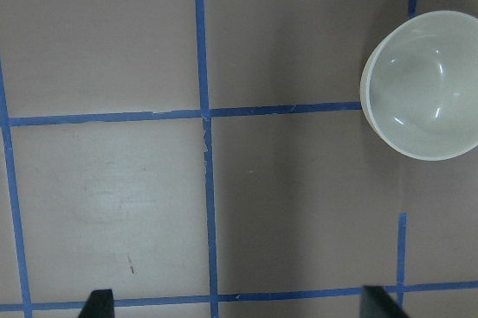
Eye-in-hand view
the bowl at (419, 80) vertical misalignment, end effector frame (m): 0.105 up
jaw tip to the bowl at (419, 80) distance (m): 0.414
